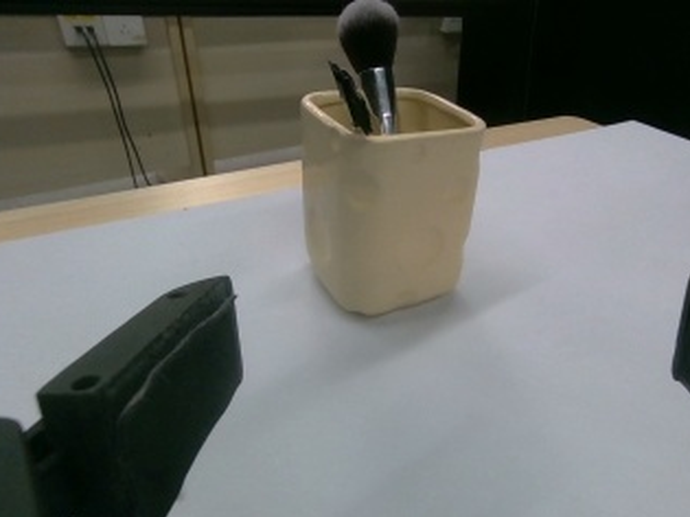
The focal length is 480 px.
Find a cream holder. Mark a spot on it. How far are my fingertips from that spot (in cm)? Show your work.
Where the fingertips would meet: at (450, 294), depth ≈ 11.4 cm
Cream holder: at (388, 198), depth ≈ 22.9 cm
Forward = object depth − fingertip depth = 22.9 − 11.4 = 11.5 cm
Right of the fingertips ≈ -2.0 cm
Down from the fingertips ≈ -3.8 cm
Straight-line distance = √(forward² + right² + down²) = √(11.5² + (-2.0)² + (-3.8)²) = 12.3 cm
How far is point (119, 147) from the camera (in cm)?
124.7
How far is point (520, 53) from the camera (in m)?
1.429
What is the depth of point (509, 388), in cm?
24.1
